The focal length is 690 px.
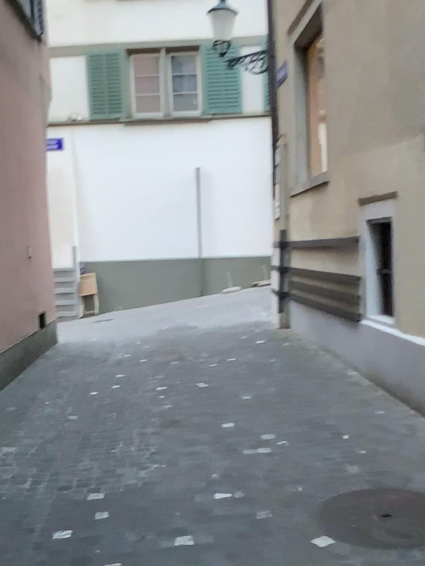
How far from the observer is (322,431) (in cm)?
476

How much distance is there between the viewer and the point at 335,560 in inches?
115

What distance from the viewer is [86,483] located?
4051mm

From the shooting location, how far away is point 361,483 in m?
3.76

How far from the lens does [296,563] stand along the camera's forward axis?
9.56ft

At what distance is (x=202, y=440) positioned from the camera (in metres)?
4.74

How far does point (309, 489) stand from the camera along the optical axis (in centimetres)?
372

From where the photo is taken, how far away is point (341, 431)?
473cm

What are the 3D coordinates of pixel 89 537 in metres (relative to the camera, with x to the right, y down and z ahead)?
(-0.59, 1.23, 3.31)

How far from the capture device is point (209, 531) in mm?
3289
